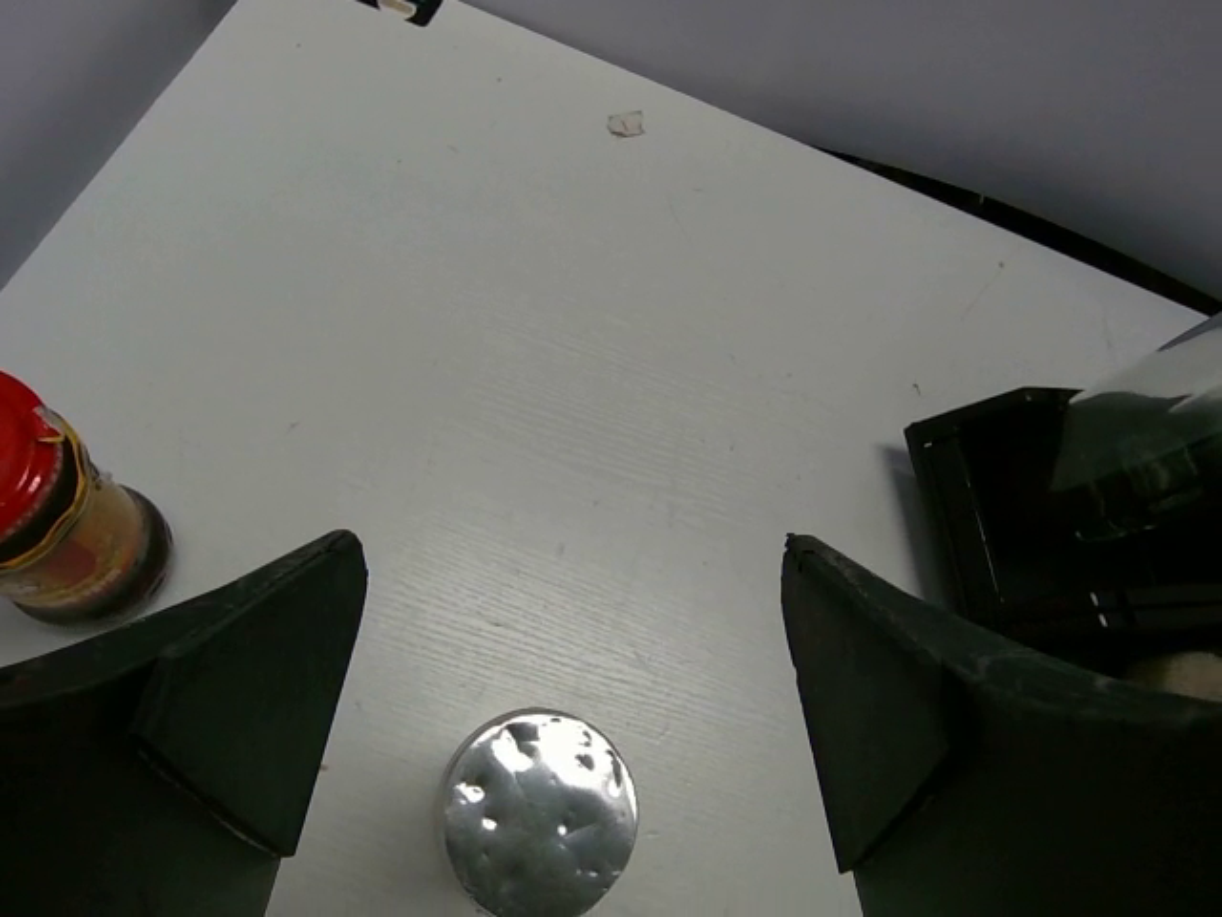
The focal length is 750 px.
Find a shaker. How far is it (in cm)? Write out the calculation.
Pixel: (541, 812)
Opposite edges: (442, 812), (638, 812)
Span in the image = 638 - 442 = 196 px
Actual span ≈ 5.6 cm
Depth = focal length · actual span / span in the image = 750 · 5.6 / 196 = 21.4 cm
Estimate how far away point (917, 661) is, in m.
0.085
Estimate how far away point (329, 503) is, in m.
0.381
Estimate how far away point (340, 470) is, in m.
0.388
